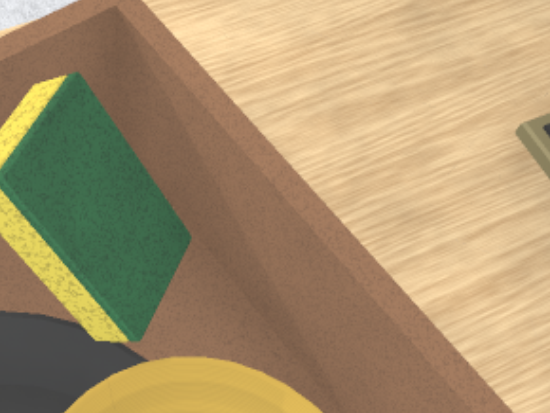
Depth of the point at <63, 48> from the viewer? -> 41.0 cm
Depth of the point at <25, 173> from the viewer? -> 32.1 cm
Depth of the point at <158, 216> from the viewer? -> 39.7 cm
